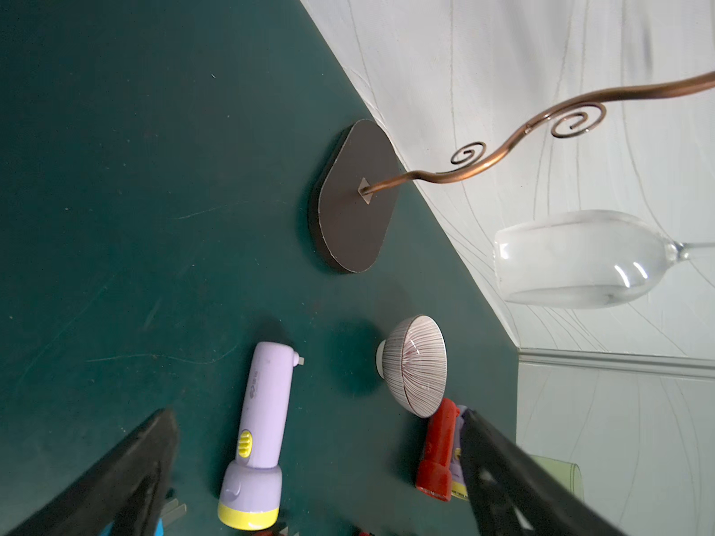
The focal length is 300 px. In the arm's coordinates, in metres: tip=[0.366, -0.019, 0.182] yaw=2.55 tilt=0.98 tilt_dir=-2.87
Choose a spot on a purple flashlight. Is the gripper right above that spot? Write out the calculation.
Purple flashlight: pixel (265, 427)
Spot straight below the gripper: (154, 373)
Error right in the picture: about 0.075 m
Error up in the picture: about -0.041 m
Picture right, in the arm's axes = (cos(yaw), sin(yaw)) = (cos(2.55), sin(2.55)) = (-0.830, 0.558)
Picture up, in the arm's axes = (-sin(yaw), cos(yaw)) = (-0.558, -0.830)
Move = error right * picture right + error up * picture up = 0.075 * (-0.830, 0.558) + (-0.041) * (-0.558, -0.830) = (-0.039, 0.076) m
New position = tip + move = (0.366, -0.019) + (-0.039, 0.076) = (0.327, 0.057) m
Distance to move = sqrt((-0.039)^2 + 0.076^2) = 0.085 m
Lined up (within 0.02 m)? 0.085 >= 0.02, so no
